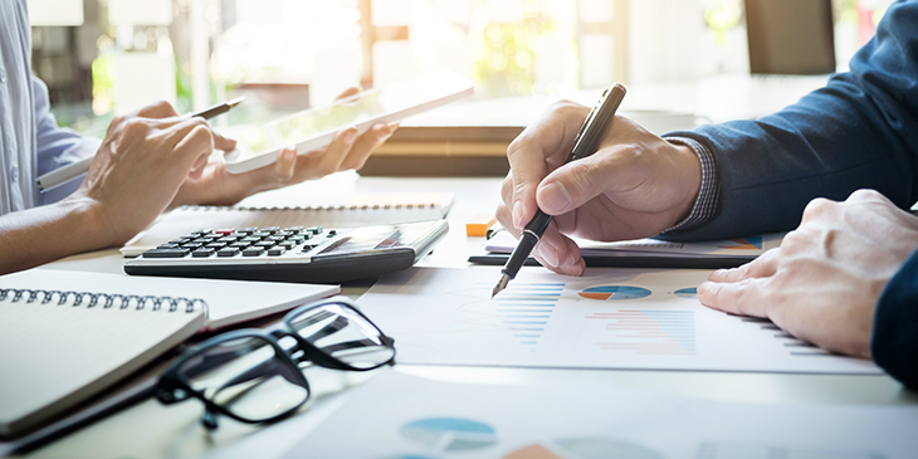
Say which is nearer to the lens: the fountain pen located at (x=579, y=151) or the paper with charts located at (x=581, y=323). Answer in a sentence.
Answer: Between the fountain pen located at (x=579, y=151) and the paper with charts located at (x=581, y=323), the one more in the foreground is the paper with charts.
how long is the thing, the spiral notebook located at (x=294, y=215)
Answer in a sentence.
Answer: Judging from the image, the spiral notebook located at (x=294, y=215) is about 232 mm long.
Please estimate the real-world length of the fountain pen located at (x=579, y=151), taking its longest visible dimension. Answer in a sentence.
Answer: The actual length of the fountain pen located at (x=579, y=151) is close to 141 mm.
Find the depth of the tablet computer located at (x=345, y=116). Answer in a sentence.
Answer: From the look of it, the tablet computer located at (x=345, y=116) is 876 mm from the camera.
